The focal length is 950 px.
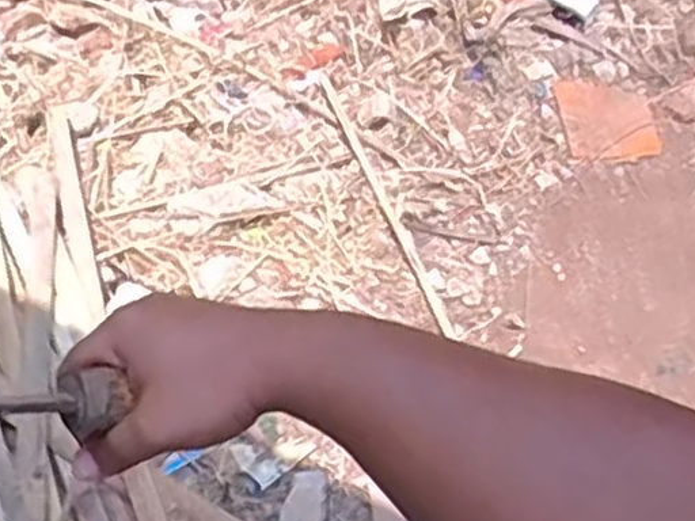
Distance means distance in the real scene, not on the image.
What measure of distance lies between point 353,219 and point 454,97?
258mm

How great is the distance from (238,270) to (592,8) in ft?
2.27

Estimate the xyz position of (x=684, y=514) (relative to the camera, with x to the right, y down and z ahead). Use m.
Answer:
(0.129, 0.097, 0.351)

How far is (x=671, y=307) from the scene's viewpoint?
1.07m

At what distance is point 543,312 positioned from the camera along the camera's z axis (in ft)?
3.48

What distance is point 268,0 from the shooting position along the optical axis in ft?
4.51

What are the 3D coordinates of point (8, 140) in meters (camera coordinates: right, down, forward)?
(-0.414, -0.146, 1.193)

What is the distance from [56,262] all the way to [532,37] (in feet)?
2.38

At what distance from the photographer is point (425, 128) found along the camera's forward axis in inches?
48.44

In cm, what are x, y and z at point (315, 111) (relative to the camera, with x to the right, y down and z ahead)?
(-4.0, -19.0, 123.0)

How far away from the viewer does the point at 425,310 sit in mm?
1053

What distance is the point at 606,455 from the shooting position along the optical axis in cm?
36.6

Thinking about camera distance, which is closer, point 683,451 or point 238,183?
point 683,451

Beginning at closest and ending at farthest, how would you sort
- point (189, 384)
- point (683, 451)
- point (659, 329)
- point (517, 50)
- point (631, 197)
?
point (683, 451), point (189, 384), point (659, 329), point (631, 197), point (517, 50)

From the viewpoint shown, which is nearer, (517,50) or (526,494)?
(526,494)

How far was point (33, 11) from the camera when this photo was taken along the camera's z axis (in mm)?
1352

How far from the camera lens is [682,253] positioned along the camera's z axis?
1.14 meters

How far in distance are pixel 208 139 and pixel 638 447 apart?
0.91 m

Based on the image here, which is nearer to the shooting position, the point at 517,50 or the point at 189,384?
the point at 189,384

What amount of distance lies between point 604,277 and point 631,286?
0.03 meters

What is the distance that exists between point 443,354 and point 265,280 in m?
0.66

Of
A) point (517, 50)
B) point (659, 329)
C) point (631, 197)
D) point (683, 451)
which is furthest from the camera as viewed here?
point (517, 50)

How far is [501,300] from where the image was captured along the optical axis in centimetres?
107.9
